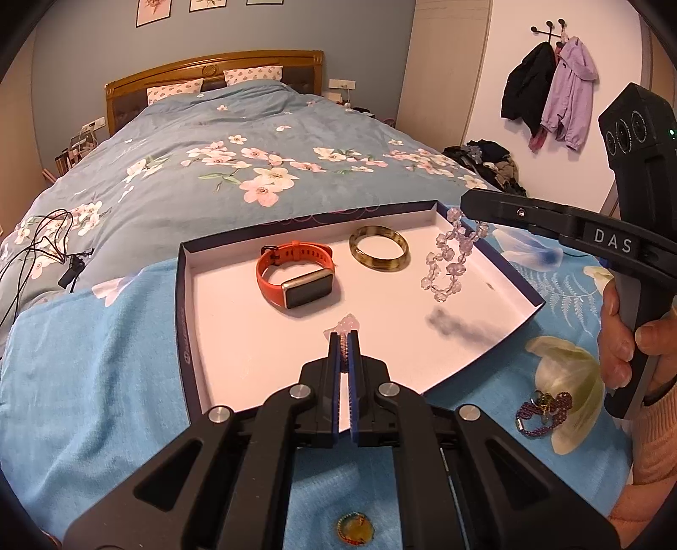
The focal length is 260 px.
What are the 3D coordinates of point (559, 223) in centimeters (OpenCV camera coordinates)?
(10.6, -2.4, 9.2)

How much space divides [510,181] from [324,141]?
1.239m

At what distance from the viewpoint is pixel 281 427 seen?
0.062 metres

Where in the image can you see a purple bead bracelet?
(544, 413)

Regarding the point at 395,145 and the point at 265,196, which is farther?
the point at 395,145

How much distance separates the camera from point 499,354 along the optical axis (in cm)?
18.7

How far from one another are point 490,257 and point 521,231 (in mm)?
170

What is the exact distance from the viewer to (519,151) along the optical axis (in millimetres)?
1268

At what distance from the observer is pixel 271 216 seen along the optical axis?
0.408m

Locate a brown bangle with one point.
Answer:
(379, 253)

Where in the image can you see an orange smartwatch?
[296,276]

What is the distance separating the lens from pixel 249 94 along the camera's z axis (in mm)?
1306

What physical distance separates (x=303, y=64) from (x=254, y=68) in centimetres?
41.7

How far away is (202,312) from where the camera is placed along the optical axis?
0.611 ft

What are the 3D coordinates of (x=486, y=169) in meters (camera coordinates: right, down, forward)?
(0.888, -0.634, 1.326)

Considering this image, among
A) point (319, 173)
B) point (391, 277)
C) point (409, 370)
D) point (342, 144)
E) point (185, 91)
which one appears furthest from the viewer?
point (185, 91)

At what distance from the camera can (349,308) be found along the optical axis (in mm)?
208

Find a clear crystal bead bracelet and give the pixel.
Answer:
[449, 262]

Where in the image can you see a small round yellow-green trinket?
(354,527)

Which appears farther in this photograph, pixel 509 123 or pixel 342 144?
pixel 509 123

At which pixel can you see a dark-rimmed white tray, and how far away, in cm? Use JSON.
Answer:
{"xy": [182, 295], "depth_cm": 16.9}

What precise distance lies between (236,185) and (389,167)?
1.440ft

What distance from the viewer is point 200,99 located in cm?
121.3
